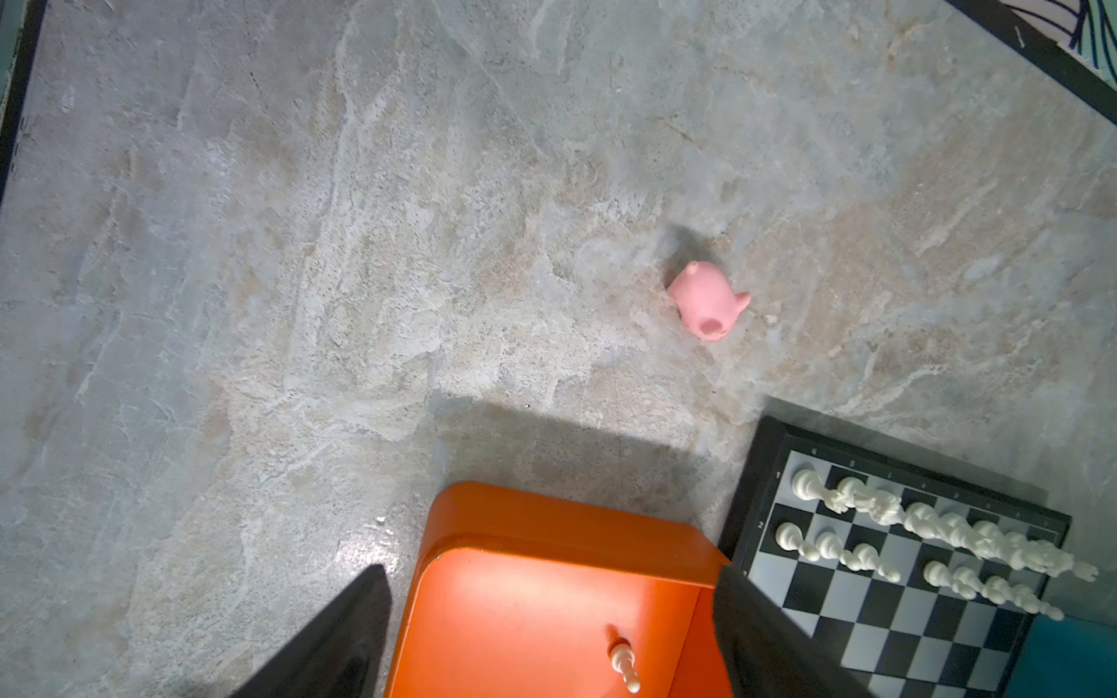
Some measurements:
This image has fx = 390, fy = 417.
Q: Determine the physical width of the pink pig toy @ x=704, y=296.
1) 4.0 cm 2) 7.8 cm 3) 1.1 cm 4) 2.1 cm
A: 1
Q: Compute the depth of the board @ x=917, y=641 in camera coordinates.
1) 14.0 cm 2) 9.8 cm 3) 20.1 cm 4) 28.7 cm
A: 4
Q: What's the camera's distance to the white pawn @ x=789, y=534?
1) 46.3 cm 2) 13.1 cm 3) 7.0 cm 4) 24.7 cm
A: 4
